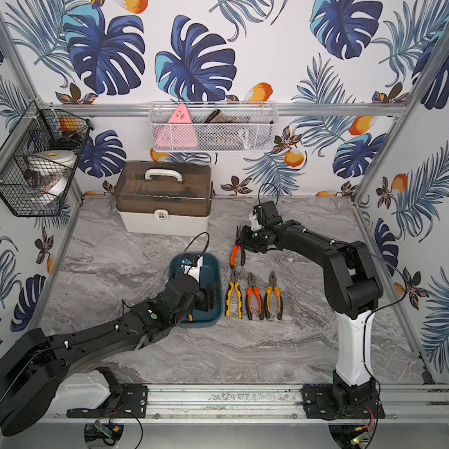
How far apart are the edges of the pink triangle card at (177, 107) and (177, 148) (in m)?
0.121
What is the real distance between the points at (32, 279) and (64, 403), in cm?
54.4
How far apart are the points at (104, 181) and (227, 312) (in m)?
0.729
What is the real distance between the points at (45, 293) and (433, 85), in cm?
139.7
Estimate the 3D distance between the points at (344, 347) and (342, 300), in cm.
14.1
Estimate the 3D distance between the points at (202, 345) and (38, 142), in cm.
85.1
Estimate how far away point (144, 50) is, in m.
0.827
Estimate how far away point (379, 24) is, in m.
0.781
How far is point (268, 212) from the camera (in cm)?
83.6
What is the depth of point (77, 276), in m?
0.998
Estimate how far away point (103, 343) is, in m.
0.508
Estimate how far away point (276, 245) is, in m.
0.789
